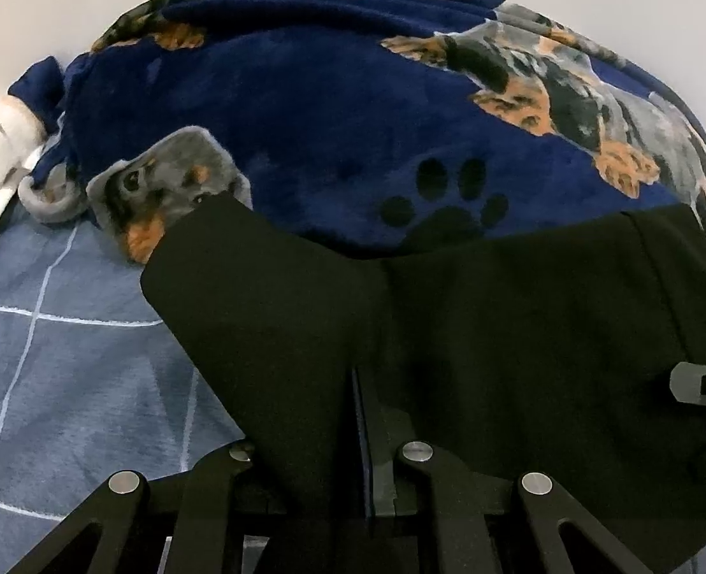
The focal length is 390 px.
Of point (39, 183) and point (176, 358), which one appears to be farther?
point (39, 183)

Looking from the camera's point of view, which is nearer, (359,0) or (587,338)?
(587,338)

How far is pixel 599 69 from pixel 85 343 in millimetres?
467

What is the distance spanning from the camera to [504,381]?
0.131 m

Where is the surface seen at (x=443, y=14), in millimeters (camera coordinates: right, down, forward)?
(75, -211, 248)

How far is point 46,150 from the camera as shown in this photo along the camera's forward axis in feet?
0.821

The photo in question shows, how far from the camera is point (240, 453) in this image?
0.268 feet

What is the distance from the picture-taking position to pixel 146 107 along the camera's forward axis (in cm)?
22.0

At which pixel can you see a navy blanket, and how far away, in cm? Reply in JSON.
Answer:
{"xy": [327, 109], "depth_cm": 20.1}

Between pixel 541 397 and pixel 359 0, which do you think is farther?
pixel 359 0

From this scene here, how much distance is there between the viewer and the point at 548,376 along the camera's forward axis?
132mm

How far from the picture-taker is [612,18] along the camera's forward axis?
0.287 m

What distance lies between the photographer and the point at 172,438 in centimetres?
16.4

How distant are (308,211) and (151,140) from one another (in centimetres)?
11.2

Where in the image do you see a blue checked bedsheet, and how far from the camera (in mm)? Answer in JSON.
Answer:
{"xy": [59, 383], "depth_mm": 163}

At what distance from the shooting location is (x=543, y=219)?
0.768 feet

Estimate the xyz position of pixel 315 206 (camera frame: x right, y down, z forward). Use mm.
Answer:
(-20, -44, 210)

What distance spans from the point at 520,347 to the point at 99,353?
0.673ft

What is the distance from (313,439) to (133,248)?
0.611 ft
